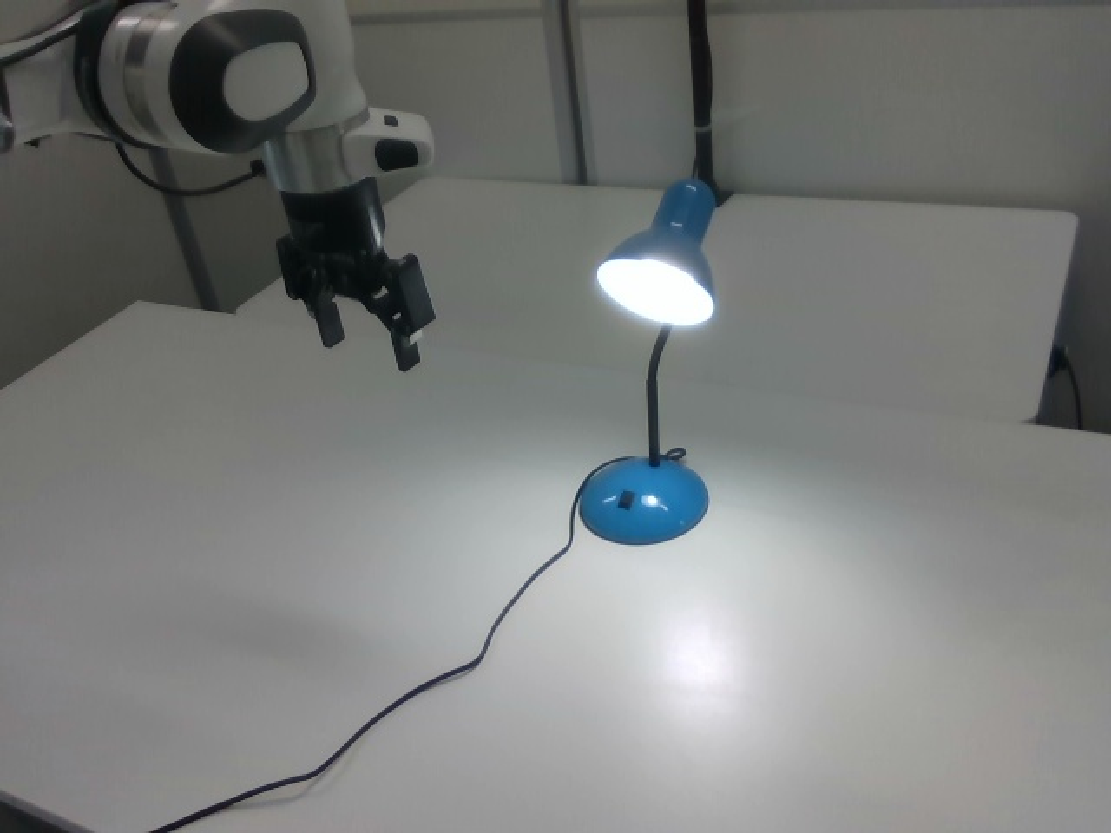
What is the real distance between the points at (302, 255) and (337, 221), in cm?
9.7
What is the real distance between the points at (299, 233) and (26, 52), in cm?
22.2
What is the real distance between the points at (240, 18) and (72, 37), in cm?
12.2
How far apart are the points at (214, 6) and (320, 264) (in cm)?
23.9
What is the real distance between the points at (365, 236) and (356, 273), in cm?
3.7
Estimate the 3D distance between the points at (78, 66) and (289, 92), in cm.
14.1
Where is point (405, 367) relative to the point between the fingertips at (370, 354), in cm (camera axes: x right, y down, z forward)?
3.5, 1.2, -3.4
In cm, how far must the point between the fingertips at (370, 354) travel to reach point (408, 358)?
5.7
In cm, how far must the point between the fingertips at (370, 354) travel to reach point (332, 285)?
7.3
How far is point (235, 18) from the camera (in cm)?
68.0
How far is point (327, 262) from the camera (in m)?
0.871
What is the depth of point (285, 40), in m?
0.697
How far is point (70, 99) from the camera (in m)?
0.715
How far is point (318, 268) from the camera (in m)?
0.869
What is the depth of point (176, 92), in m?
0.665
